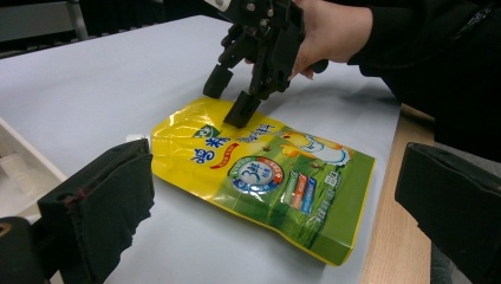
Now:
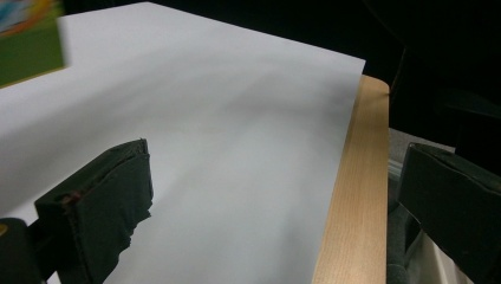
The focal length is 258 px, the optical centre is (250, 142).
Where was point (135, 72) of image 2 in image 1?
[197, 81]
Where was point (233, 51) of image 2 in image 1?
hidden
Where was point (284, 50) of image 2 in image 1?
hidden
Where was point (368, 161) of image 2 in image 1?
hidden
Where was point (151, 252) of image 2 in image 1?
[225, 232]
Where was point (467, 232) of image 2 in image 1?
on the gripper
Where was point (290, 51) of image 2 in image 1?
hidden
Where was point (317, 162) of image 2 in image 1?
hidden
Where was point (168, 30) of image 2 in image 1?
hidden
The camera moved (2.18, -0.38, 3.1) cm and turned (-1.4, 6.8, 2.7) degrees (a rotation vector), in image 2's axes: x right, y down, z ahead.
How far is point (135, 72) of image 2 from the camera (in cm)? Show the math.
In image 1: (197, 81)
Lens distortion: small
With the camera's turn undone = (197, 81) rotated by (1.4, -6.8, -2.7) degrees = (161, 76)
Shift in x = 161 − 135 = 26 px
Pixels from centre = 161 − 250 = -89 px
Depth = (focal length × move right − pixels from centre × move ahead) / shift = (258 × 2.18 − (-89) × 3.1) / 26 = (562.44 − (-275.9)) / 26 = 838.34 / 26 = 32.2 cm
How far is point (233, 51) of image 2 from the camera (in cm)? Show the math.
In image 1: hidden, so can't triangulate
Depth by eye ≈ 41.9 cm
